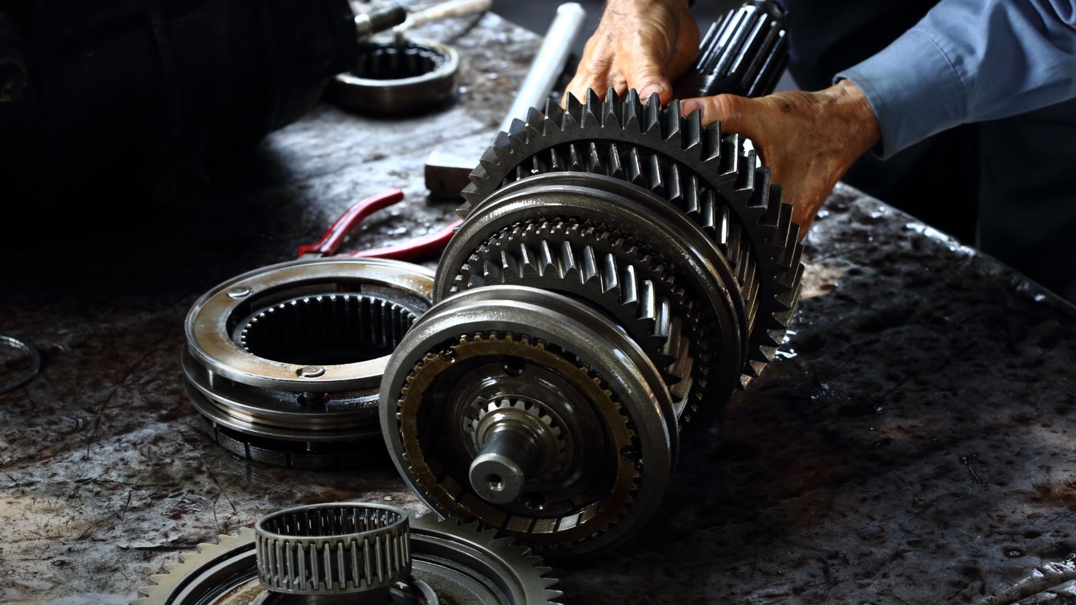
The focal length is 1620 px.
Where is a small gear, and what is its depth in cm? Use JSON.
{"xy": [428, 566], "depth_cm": 77.2}
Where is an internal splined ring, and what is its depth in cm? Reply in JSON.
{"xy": [299, 355], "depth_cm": 95.9}
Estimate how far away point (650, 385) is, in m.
0.736
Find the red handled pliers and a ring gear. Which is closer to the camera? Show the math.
Red handled pliers: at (376, 252), depth ≈ 103.4 cm
Ring gear: at (677, 178), depth ≈ 80.9 cm
Compare the depths: 80.9 < 103.4
Answer: ring gear
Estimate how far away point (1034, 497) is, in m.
0.841
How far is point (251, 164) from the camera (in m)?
1.191
